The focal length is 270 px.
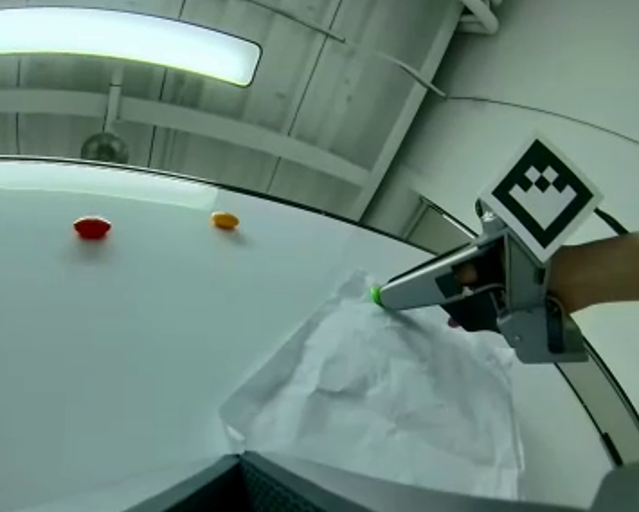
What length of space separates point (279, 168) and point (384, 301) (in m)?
1.556

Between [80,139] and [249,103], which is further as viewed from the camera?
[249,103]

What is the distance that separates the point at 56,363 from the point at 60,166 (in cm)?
30.9

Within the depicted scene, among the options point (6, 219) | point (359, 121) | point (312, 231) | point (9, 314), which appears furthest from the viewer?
point (359, 121)

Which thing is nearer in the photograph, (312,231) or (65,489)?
(65,489)

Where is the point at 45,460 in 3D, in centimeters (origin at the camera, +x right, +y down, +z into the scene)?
(-9.6, 7.2, 4.7)

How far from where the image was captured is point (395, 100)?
1.702m

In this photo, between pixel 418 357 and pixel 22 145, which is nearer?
pixel 418 357

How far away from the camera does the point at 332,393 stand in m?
0.149

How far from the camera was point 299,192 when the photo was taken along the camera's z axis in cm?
182.8

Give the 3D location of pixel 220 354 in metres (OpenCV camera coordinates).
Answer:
(-0.054, 0.054, 0.137)

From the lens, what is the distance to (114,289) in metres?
0.137

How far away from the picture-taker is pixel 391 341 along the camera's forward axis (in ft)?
0.752

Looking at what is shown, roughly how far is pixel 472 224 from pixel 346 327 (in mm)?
1460

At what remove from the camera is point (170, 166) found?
1357 millimetres

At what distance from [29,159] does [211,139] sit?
1.288 meters

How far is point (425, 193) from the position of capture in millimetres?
1688

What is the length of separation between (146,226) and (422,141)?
1863 mm

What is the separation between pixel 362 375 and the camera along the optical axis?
176mm

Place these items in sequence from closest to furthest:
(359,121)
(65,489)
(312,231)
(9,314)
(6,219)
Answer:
(65,489), (9,314), (6,219), (312,231), (359,121)

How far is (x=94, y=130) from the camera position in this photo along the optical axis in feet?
3.377

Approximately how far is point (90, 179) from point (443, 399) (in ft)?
1.379

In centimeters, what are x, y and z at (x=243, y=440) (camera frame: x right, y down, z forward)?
(-3.1, 8.5, 10.3)
